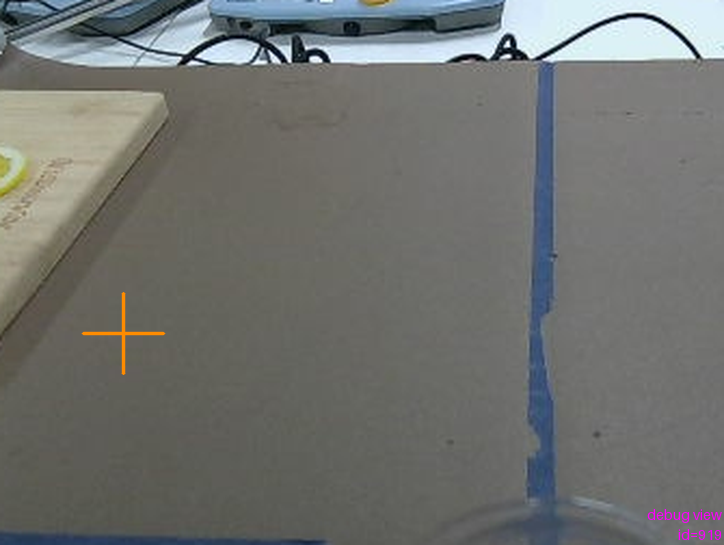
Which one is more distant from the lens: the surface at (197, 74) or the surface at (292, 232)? the surface at (197, 74)
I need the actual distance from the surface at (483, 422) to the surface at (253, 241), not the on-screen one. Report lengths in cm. 17.2 cm
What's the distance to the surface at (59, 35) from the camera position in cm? 103.5 cm
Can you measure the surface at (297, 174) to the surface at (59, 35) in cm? 58.2 cm
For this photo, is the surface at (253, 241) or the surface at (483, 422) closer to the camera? the surface at (483, 422)
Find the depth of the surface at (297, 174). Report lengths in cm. 55.5 cm
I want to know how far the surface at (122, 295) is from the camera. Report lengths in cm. 47.6 cm
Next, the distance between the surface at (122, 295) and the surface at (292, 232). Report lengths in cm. 8.7 cm
